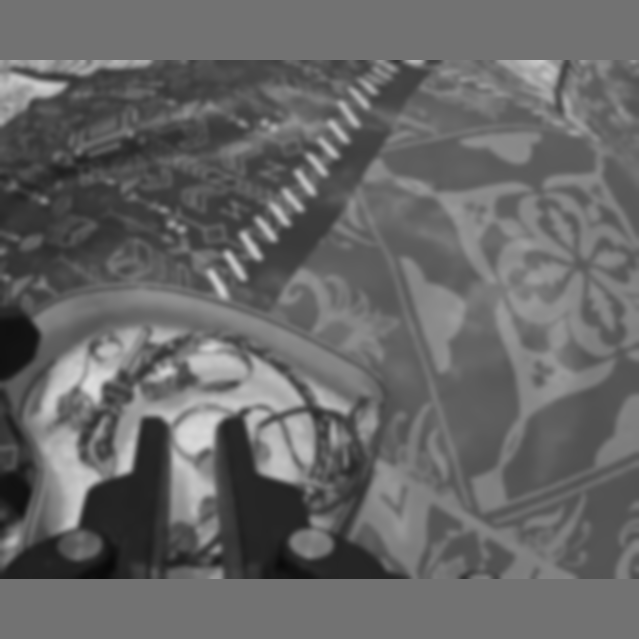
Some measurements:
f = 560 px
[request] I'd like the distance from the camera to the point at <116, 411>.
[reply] 5.2 in
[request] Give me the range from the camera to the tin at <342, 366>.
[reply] 5.7 in
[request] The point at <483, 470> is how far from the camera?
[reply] 6.7 in
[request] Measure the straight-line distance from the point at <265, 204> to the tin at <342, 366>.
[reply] 3.5 in
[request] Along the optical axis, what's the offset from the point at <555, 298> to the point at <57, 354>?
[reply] -2.2 in
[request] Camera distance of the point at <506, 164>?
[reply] 8.6 in
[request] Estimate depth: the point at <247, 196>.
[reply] 8.4 in
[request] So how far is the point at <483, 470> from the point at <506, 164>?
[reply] 4.9 in
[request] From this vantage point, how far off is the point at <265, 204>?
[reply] 8.3 in
